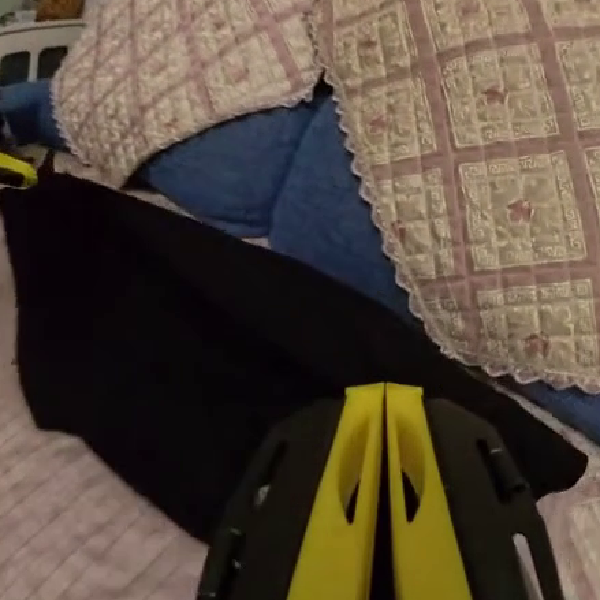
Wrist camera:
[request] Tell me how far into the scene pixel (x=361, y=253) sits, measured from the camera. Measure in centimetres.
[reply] 65.2
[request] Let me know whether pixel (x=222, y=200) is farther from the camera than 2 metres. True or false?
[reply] False.
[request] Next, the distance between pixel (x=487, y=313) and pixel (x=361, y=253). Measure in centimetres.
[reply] 23.4
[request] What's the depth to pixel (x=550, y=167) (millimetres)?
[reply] 478
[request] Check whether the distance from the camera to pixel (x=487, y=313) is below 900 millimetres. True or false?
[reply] True.
